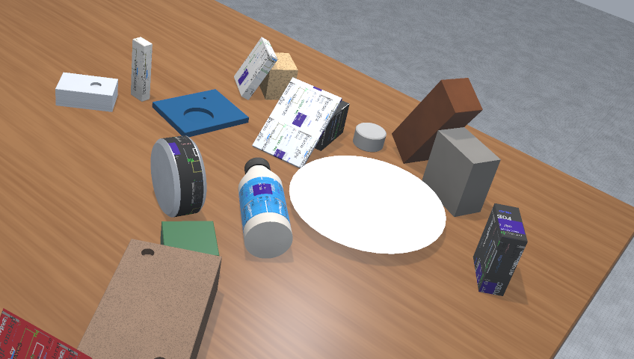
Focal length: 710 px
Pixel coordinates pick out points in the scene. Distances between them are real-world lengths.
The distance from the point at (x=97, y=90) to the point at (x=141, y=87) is 2.3 inches.
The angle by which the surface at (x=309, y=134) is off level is 40°.
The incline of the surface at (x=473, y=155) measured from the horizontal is 0°.
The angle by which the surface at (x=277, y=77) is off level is 90°.
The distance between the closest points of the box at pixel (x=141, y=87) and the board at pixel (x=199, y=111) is 0.7 inches.
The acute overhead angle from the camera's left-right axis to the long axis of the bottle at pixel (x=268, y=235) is 81°.
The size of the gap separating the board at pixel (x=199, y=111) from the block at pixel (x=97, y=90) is 1.9 inches.
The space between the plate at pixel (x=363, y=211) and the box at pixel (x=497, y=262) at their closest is 1.6 inches.
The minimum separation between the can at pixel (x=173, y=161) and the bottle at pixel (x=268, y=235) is 1.5 inches.
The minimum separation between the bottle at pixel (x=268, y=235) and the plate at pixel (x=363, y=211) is 0.4 inches.
